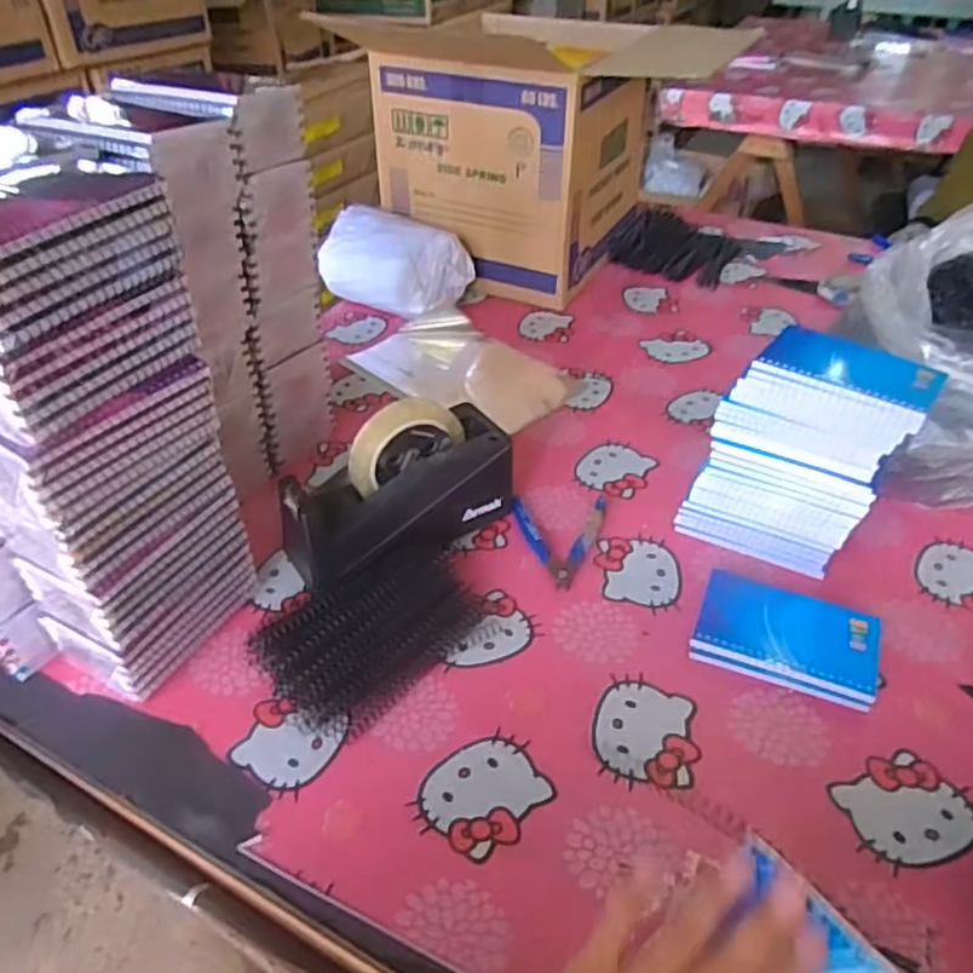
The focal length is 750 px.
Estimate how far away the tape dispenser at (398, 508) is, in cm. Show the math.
Opposite edges: (289, 560), (511, 444)
Actual size parallel to the image plane ≈ 21.6 cm
Apparent size = √((511 − 289)² + (560 − 444)²) = 250 px
Distance = focal length × actual size / apparent size = 750 × 21.6 / 250 = 64.8 cm
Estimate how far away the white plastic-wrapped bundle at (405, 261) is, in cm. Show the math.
Opposite edges: (322, 241), (467, 289)
Actual size parallel to the image plane ≈ 20.5 cm
Apparent size = √((467 − 322)² + (289 − 241)²) = 153 px
Distance = focal length × actual size / apparent size = 750 × 20.5 / 153 = 100.5 cm
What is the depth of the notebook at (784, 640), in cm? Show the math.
Opposite edges: (697, 613), (879, 670)
Actual size parallel to the image plane ≈ 14.8 cm
Apparent size = √((879 − 697)² + (670 − 613)²) = 191 px
Distance = focal length × actual size / apparent size = 750 × 14.8 / 191 = 58.1 cm
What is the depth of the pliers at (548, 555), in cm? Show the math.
Opposite edges: (510, 513), (605, 513)
Actual size parallel to the image plane ≈ 8.6 cm
Apparent size = 605 − 510 = 95 px
Distance = focal length × actual size / apparent size = 750 × 8.6 / 95 = 67.9 cm
